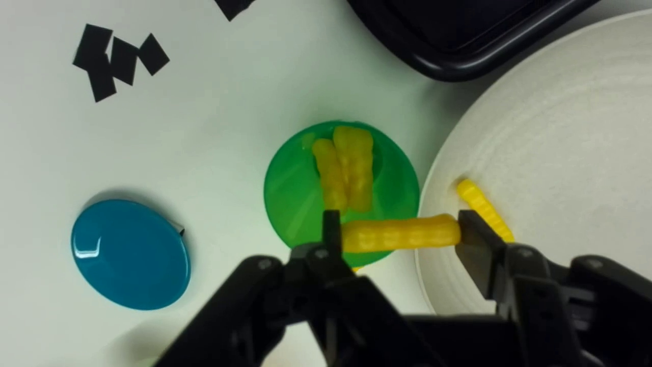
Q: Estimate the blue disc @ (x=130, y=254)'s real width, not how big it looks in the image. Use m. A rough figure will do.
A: It measures about 0.10 m.
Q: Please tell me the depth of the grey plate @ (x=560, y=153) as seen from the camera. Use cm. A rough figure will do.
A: Roughly 24 cm.
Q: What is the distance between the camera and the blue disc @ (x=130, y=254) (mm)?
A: 299 mm or so.
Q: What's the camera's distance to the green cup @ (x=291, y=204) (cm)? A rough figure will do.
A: It's about 22 cm away.
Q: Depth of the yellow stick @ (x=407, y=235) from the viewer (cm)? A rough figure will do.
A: 15 cm.
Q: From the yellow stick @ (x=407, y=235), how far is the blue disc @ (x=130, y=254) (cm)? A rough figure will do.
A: My estimate is 24 cm.
